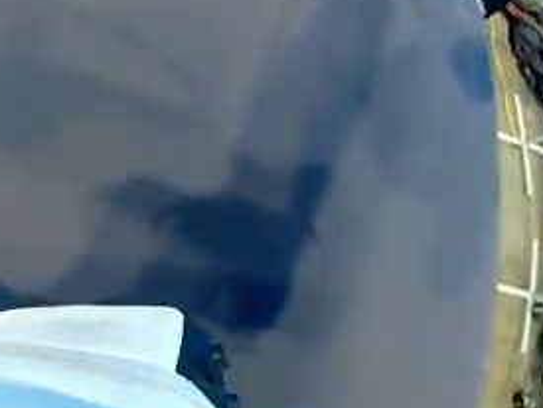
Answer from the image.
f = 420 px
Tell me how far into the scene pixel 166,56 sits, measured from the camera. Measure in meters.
0.418 meters

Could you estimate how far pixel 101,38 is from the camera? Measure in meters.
0.404 meters

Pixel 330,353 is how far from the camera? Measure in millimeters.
404 millimeters

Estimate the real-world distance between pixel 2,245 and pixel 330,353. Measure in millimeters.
346 millimeters

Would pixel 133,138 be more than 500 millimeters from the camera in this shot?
No

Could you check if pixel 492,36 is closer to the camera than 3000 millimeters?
Yes

